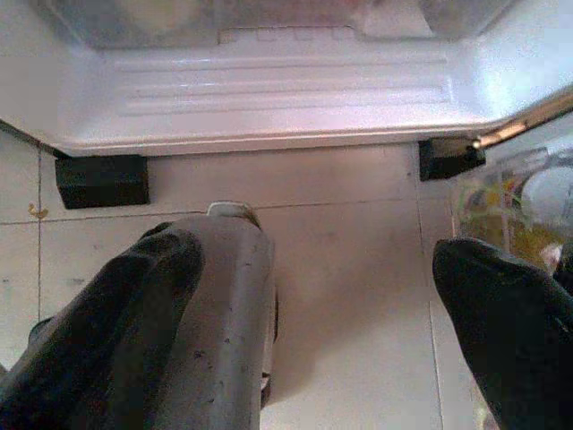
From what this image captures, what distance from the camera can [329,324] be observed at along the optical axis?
50.0 cm

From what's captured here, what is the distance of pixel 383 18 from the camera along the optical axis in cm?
37.5

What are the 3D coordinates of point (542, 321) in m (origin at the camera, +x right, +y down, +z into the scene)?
(0.045, 0.019, 0.063)

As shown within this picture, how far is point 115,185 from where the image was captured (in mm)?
452

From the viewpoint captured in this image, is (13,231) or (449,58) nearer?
(449,58)

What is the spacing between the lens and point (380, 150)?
0.490m

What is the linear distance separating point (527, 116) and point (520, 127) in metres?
0.020

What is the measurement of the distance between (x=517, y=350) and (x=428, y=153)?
439mm

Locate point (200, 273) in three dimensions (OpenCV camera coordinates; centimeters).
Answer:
(-2.4, 1.8, 10.3)

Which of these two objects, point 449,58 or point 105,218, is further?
point 105,218

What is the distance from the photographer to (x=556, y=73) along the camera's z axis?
1.162 ft

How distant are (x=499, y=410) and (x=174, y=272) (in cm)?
7.6

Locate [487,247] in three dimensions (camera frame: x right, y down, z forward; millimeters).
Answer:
(49, 9, 87)

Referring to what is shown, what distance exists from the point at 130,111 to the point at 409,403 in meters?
0.527

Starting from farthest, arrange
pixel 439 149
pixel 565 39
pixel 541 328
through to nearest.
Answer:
pixel 439 149
pixel 565 39
pixel 541 328

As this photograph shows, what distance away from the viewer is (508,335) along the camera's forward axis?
70 mm

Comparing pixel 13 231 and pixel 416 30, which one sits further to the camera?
pixel 13 231

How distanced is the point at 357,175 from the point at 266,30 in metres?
0.215

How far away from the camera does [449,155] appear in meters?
0.458

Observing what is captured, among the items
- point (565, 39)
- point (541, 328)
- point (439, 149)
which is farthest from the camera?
point (439, 149)

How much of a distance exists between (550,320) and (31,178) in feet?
1.919

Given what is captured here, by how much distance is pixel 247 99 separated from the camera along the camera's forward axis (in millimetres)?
395

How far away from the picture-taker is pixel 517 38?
0.371m
